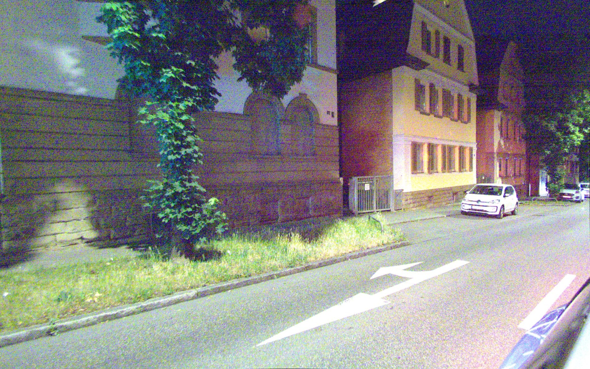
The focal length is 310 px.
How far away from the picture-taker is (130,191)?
22.6 feet

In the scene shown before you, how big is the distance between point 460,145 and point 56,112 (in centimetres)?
1972

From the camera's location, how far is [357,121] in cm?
1669

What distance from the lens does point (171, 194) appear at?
483 cm

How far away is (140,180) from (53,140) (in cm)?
175

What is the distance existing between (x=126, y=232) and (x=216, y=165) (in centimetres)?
267

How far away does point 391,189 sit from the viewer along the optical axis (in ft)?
45.9

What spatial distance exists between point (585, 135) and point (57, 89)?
1142 inches

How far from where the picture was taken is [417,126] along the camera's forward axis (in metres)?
15.2

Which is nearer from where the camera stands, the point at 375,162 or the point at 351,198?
the point at 351,198

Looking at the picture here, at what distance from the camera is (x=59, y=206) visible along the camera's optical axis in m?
6.02

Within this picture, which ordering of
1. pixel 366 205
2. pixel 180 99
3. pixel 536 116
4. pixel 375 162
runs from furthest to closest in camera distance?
pixel 536 116
pixel 375 162
pixel 366 205
pixel 180 99

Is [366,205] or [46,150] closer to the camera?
[46,150]

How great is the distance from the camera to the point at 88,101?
639 centimetres

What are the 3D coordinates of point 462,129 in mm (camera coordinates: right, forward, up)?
(10638, 18875, 3070)

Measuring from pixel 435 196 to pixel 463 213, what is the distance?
8.18 feet

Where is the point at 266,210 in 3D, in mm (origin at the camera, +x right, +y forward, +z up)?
(-751, 9452, -888)

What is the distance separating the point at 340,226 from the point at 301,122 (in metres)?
4.25

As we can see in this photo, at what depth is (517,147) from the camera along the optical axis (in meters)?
26.5

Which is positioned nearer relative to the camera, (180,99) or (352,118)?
(180,99)

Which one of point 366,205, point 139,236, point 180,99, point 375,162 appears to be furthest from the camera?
point 375,162

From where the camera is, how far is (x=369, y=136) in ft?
52.9

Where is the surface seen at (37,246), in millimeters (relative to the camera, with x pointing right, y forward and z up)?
(-4864, 5838, -1206)
